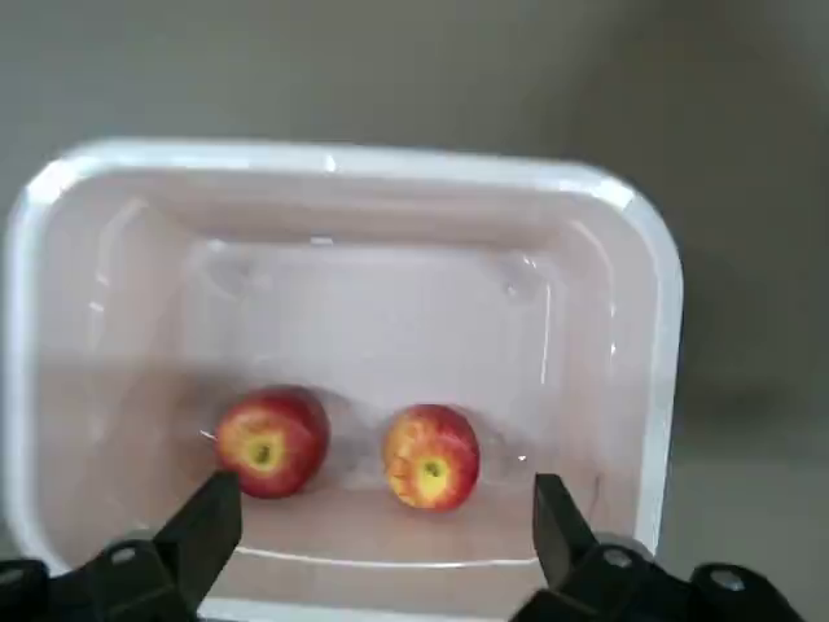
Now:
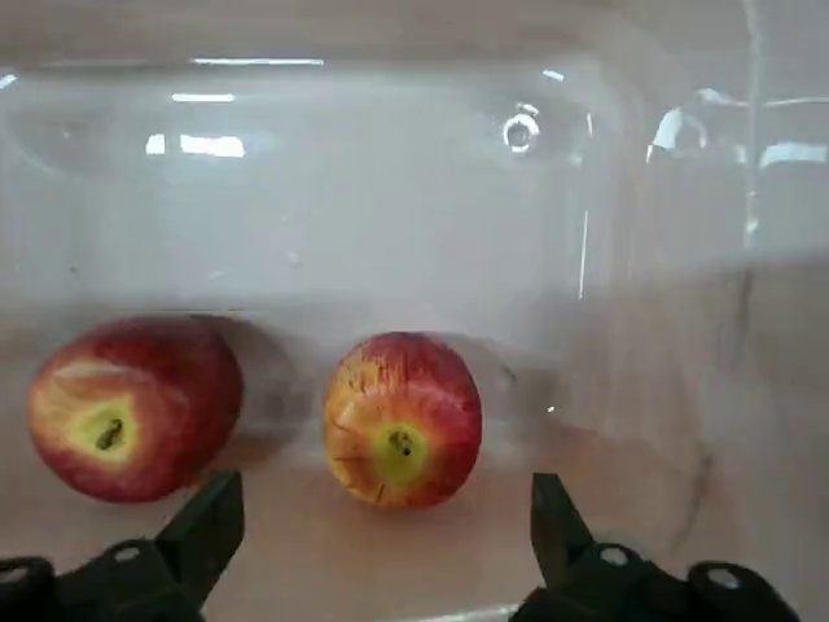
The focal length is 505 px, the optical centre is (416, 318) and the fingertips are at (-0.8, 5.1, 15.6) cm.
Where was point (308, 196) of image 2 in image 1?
[378, 318]
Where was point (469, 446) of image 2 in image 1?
[472, 474]
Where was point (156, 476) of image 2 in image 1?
[289, 482]
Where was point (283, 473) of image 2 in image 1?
[353, 487]
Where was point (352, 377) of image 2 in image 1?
[406, 429]
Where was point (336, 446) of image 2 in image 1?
[395, 469]
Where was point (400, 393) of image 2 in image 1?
[435, 440]
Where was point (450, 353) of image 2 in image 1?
[463, 418]
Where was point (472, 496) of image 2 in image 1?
[471, 508]
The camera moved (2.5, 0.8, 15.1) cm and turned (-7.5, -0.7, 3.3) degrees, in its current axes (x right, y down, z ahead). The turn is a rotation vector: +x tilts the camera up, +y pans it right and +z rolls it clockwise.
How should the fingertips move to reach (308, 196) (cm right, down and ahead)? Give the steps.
Match in image 1: (378, 318)
Lens distortion: small
Without the rotation = (378, 318) rotated by (7.5, 0.7, -3.3) degrees = (382, 254)
Parallax in x = 382 - 308 = 74 px
Pixels from centre = 382 - 416 = -34 px
Depth = (focal length × move right - pixels from centre × move ahead) / parallax = (505 × 2.5 - (-34) × 15.1) / 74 = (1262.5 - (-513.4)) / 74 = 1775.9 / 74 = 24.0 cm
Right of the camera = (x - centre x) × depth / focal length = (308 - 416) × 24.0 / 505 = -5.1 cm
Down from the camera = (y - centre y) × depth / focal length = (196 - 318) × 24.0 / 505 = -5.8 cm
Offset = (right, down, depth) - fingertips = (-5.1, -5.8, 24.0) - (-0.8, 5.1, 15.6) = (-4.3, -10.9, 8.4) cm
Between the fingers? no
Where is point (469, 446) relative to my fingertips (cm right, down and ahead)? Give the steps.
Match in image 1: (472, 474)
Lens distortion: small
Without the rotation = (472, 474) rotated by (7.5, 0.7, -3.3) degrees = (483, 401)
Parallax in y = 401 - 446 = -45 px
Pixels from centre = 401 - 318 = 83 px
Depth = (focal length × move down - pixels from centre × move ahead) / parallax = (505 × 0.8 - 83 × 15.1) / (-45) = (404 - 1253.3) / (-45) = -849.3 / (-45) = 18.9 cm
Right of the camera = (x - centre x) × depth / focal length = (469 - 416) × 18.9 / 505 = 2.0 cm
Down from the camera = (y - centre y) × depth / focal length = (446 - 318) × 18.9 / 505 = 4.8 cm
Offset = (right, down, depth) - fingertips = (2.0, 4.8, 18.9) - (-0.8, 5.1, 15.6) = (2.8, -0.3, 3.3) cm
Between the fingers? no
